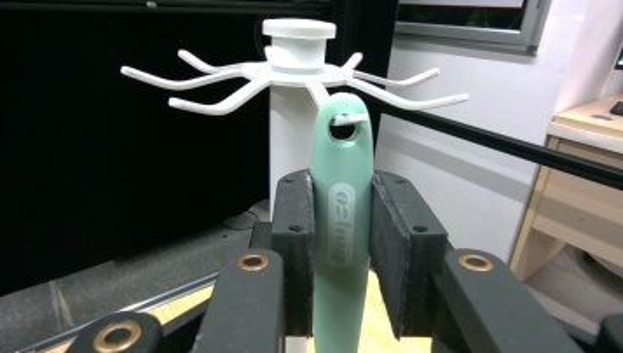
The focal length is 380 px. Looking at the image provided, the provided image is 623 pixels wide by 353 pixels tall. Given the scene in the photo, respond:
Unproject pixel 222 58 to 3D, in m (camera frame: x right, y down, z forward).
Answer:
(-0.329, -0.436, 1.398)

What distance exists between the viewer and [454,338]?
0.068 metres

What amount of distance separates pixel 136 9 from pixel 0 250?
873mm

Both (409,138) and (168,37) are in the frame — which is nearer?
(168,37)

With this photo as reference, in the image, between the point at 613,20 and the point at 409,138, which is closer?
the point at 613,20

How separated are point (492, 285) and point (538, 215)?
1574mm

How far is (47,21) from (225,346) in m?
1.297

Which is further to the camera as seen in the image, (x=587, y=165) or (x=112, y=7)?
(x=112, y=7)

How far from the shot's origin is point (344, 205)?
4.03 inches

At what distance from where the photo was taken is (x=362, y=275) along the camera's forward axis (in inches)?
4.64

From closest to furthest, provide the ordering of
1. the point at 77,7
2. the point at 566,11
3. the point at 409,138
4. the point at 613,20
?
the point at 77,7, the point at 566,11, the point at 613,20, the point at 409,138

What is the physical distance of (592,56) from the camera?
49.63 inches

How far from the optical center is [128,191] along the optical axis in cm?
137.5

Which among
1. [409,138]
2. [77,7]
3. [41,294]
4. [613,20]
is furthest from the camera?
[409,138]

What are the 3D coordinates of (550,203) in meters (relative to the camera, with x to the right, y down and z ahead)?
(0.859, 0.097, 1.362)

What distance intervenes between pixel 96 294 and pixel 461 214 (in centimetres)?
147.6

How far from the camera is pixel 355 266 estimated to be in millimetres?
114

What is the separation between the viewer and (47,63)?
1070mm

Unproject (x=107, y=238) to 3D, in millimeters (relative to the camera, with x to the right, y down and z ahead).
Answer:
(-758, 230, 1395)

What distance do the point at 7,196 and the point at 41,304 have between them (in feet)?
1.445

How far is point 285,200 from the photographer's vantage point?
88mm

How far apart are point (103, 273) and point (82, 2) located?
0.999 meters

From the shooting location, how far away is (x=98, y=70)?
1.158m
